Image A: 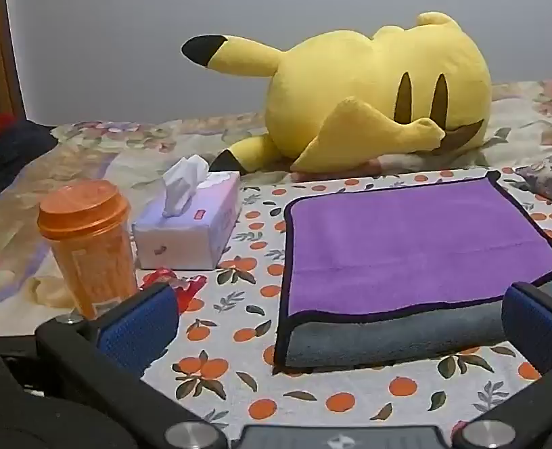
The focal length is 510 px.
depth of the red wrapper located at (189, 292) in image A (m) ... 0.508
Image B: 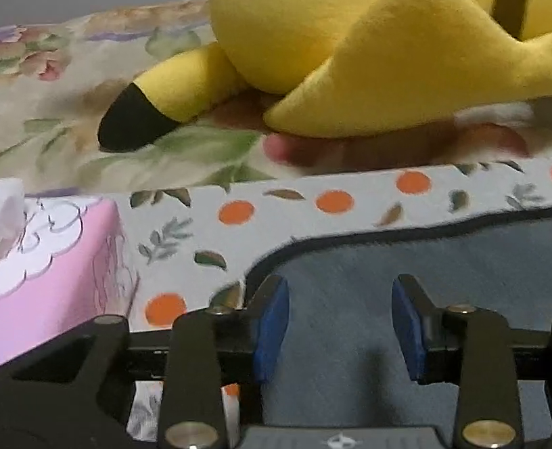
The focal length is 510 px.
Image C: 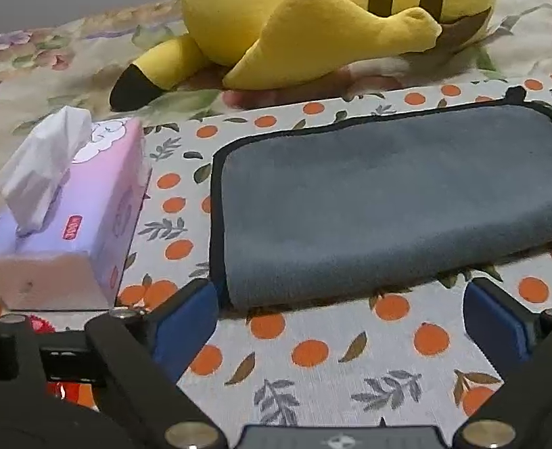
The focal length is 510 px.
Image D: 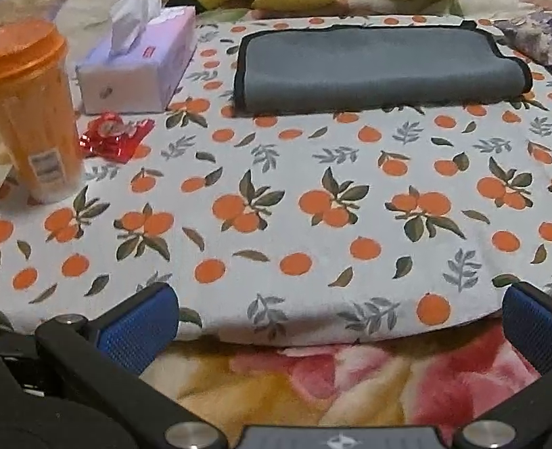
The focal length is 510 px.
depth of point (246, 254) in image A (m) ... 0.573
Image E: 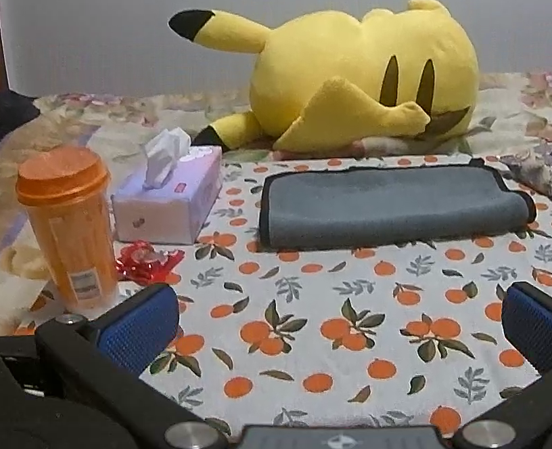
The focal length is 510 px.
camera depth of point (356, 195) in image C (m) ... 0.359
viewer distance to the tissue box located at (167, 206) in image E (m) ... 0.521
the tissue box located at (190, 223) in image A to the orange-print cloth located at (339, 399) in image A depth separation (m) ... 0.177
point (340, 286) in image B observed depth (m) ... 0.226
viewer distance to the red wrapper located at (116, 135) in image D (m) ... 0.440
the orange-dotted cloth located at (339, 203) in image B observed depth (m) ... 0.289
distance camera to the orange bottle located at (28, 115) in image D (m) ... 0.337
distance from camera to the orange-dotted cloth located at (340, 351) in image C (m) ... 0.280
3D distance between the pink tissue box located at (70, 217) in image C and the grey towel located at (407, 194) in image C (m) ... 0.232
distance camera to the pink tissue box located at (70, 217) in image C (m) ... 0.310
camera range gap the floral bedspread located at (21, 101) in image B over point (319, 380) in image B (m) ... 0.296
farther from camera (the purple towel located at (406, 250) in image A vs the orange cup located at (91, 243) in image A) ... purple towel
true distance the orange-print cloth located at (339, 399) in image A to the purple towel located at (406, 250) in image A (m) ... 0.222
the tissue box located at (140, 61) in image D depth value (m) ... 0.452
